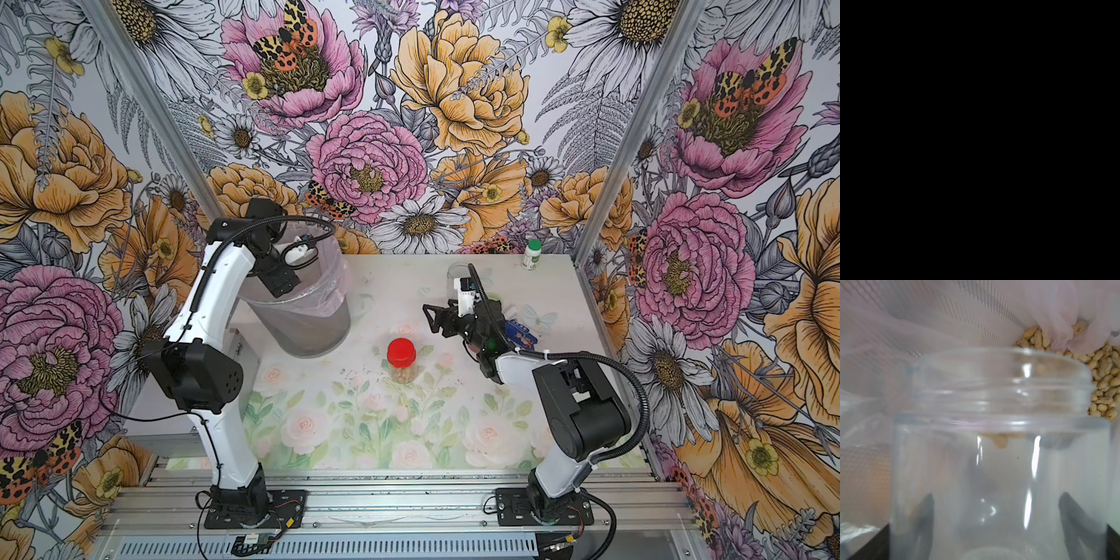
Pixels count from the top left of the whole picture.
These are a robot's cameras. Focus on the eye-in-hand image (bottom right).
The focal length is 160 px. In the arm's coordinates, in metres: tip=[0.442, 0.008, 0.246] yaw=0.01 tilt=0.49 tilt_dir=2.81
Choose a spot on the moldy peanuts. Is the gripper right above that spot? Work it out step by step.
Moldy peanuts: at (1106, 377)
Spot straight below the gripper: (1053, 408)
Gap right in the picture ≈ 0.068 m
Gap up in the picture ≈ 0.057 m
Picture right, in the arm's axes = (cos(yaw), sin(yaw)) = (cos(0.01), sin(0.01)) = (1.000, 0.010)
Picture up, in the arm's axes = (-sin(yaw), cos(yaw)) = (-0.010, 1.000)
Move = gap right · picture right + gap up · picture up = 0.068 · (1.000, 0.010) + 0.057 · (-0.010, 1.000) = (0.067, 0.058) m
Goal = tip + move = (0.442, 0.008) + (0.067, 0.058) = (0.509, 0.066) m
Distance to move = √(0.067² + 0.058²) = 0.089 m
Lined up (within 0.02 m)? 0.089 ≥ 0.02, so no
